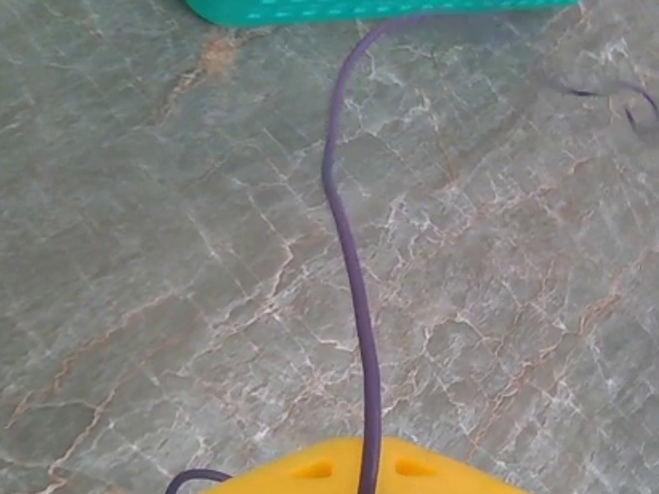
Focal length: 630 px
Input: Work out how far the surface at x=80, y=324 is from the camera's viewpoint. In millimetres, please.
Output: 182 mm
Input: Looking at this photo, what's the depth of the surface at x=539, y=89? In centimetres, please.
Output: 28.2 cm
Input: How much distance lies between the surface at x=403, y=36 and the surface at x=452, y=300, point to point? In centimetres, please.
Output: 11.1 cm
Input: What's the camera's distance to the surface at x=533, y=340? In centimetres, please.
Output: 24.3 cm
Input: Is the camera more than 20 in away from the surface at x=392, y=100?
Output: no
